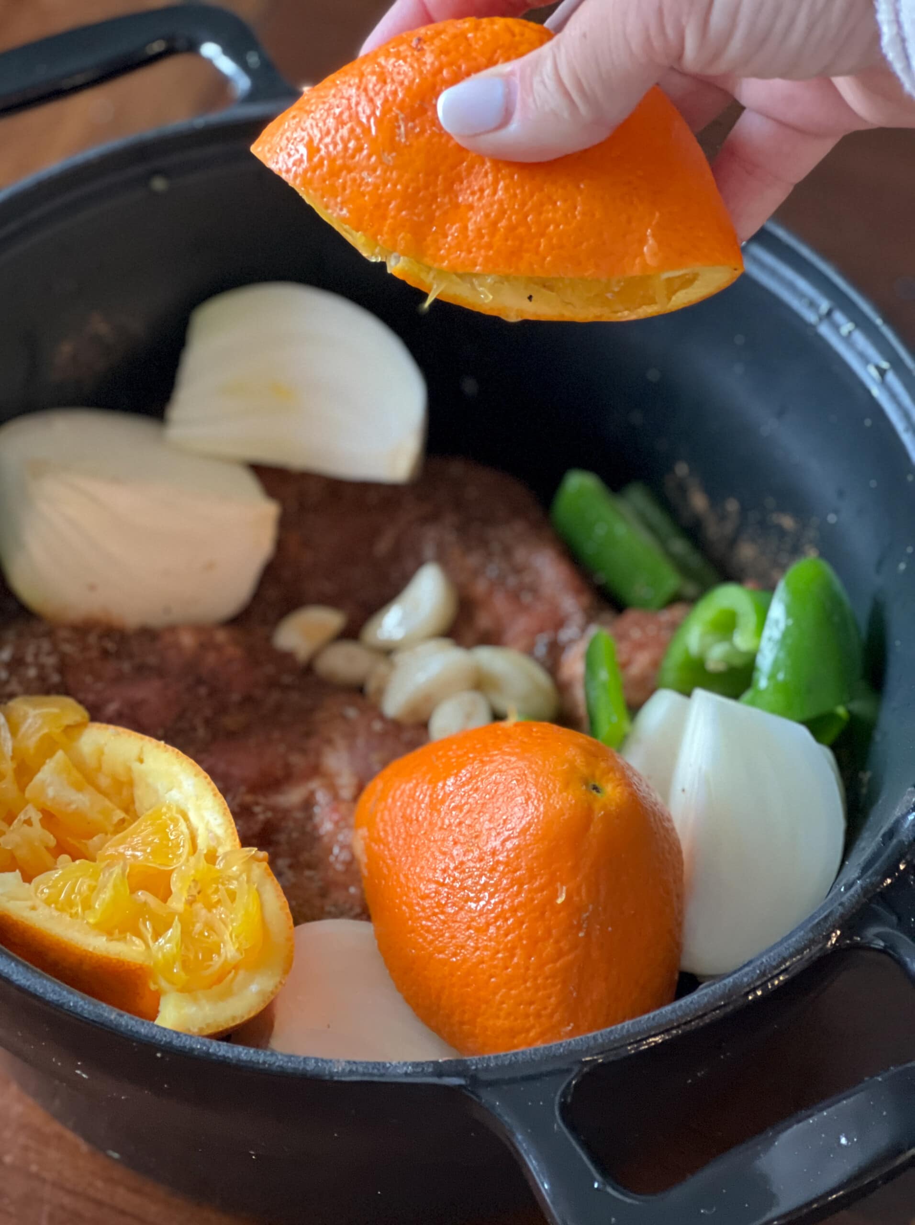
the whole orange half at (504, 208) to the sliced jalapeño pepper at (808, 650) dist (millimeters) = 130
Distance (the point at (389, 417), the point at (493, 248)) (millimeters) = 147
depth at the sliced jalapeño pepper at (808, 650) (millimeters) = 369
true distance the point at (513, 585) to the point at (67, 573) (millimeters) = 118
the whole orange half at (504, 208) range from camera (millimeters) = 295
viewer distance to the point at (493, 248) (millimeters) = 294
